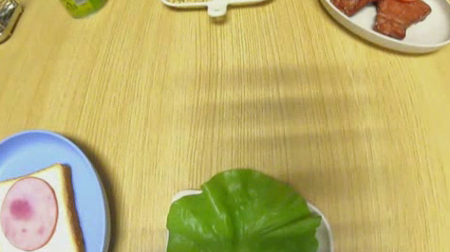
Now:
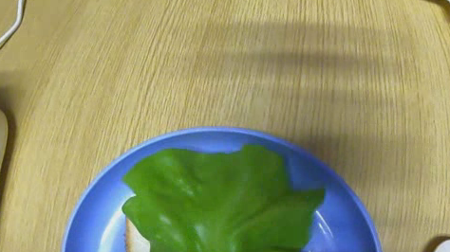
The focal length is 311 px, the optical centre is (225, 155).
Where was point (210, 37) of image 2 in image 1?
[44, 79]
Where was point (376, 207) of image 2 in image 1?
[129, 171]
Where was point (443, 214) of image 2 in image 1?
[184, 171]
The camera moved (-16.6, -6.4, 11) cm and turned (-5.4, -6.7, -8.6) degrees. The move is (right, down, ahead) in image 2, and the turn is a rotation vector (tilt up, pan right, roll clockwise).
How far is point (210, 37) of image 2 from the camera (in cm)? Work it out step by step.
Match in image 1: (44, 79)
Lens distortion: too large to triangulate
Estimated depth ~ 25.8 cm
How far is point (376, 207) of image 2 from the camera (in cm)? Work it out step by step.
Match in image 1: (129, 171)
Lens distortion: too large to triangulate
Estimated depth ~ 19.8 cm
